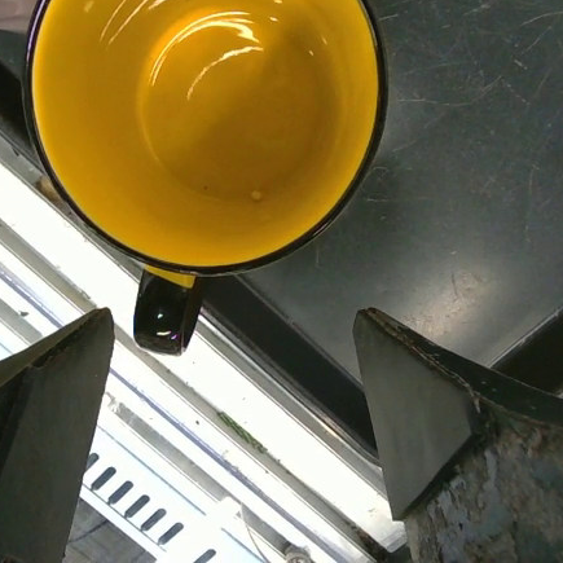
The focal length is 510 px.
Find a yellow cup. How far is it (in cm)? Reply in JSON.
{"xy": [203, 84], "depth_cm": 18.5}
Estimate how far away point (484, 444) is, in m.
0.072
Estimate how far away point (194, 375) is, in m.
0.233
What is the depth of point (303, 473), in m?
0.240
